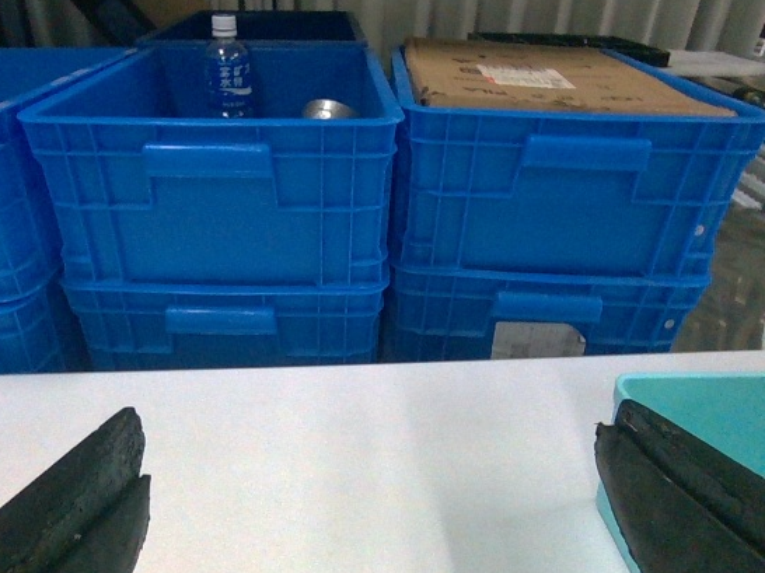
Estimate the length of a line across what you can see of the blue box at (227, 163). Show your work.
Real size ≈ 28.9 cm
Edge pixels: (39, 162), (389, 165)
Apparent size = √((389 - 39)² + (165 - 162)²) = 350 px
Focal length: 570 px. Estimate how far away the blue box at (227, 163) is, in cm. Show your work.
Depth = focal length · real size / apparent size = 570 · 28.9 / 350 = 47.1 cm
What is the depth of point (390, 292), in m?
0.602
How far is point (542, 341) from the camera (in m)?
0.601
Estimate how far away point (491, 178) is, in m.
0.513
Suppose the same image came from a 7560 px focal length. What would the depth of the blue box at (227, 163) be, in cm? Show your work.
Depth = focal length · real size / apparent size = 7560 · 28.9 / 350 = 624.2 cm
